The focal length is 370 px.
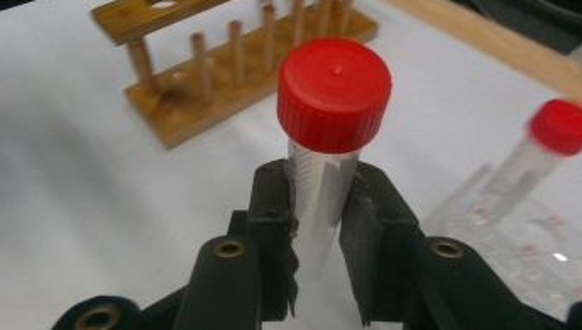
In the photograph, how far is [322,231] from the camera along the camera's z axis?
9.3cm

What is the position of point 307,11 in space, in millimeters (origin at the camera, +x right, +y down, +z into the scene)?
(15, -147, 354)

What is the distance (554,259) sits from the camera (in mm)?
166

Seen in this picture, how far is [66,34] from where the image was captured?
0.36 meters

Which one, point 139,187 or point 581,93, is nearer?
point 139,187

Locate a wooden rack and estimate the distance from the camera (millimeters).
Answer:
(236, 46), 265 millimeters

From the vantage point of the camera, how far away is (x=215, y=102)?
28.9 centimetres

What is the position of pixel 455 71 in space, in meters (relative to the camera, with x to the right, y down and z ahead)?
(0.154, -0.087, 0.350)

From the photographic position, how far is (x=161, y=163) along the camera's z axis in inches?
10.62

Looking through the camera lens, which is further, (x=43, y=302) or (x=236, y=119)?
(x=236, y=119)

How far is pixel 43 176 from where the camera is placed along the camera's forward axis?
25.6cm

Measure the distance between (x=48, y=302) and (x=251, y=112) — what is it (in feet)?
0.63

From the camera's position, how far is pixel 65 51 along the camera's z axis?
0.34 meters

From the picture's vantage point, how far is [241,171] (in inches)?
10.61

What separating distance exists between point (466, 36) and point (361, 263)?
41.8 cm

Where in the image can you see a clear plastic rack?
(528, 253)

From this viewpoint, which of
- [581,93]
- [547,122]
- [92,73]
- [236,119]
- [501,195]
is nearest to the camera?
[547,122]

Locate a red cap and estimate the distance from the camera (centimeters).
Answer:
(330,139), 5.9 centimeters

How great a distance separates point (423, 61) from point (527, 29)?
147.6 cm

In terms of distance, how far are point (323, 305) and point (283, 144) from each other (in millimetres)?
125
